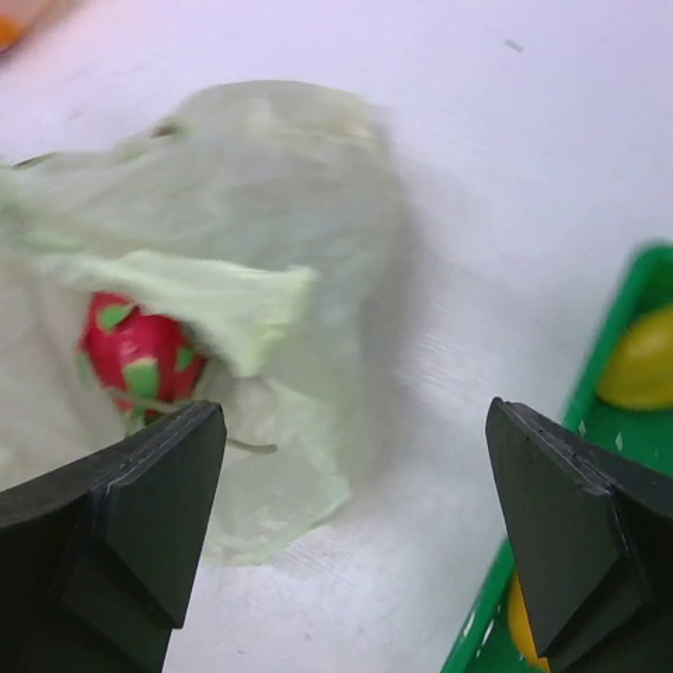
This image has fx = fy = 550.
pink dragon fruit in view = yes
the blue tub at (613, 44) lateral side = not visible
